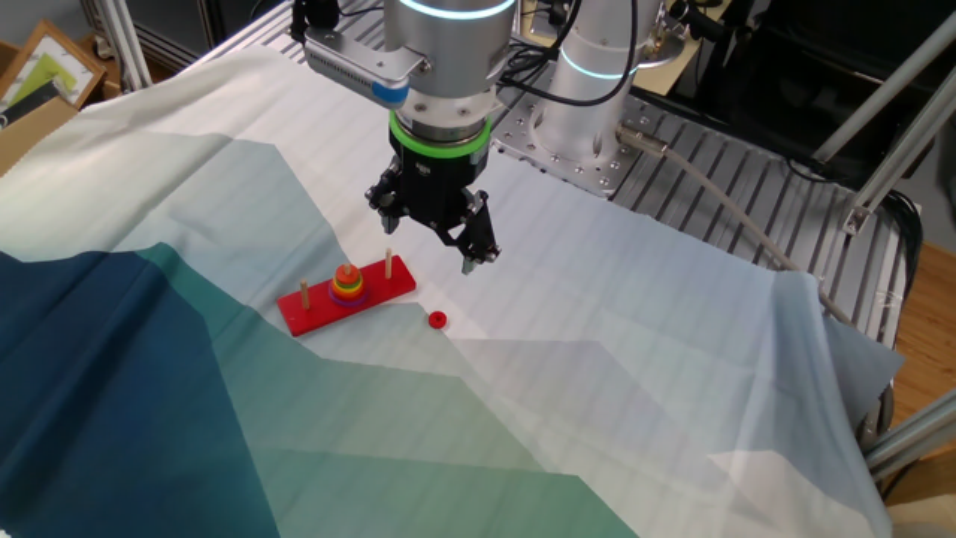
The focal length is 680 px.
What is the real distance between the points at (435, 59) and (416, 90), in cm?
3.6
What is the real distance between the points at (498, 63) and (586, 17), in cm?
51.2
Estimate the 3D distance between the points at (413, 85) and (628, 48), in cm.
56.6
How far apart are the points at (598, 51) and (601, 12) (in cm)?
5.8
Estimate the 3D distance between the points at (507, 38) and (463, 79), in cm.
4.5
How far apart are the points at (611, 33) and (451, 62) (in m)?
0.545
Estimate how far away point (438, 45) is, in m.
0.480
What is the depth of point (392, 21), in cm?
49.1
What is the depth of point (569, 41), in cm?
101.5
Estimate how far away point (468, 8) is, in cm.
45.6
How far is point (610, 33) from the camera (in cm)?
96.0
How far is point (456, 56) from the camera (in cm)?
48.7
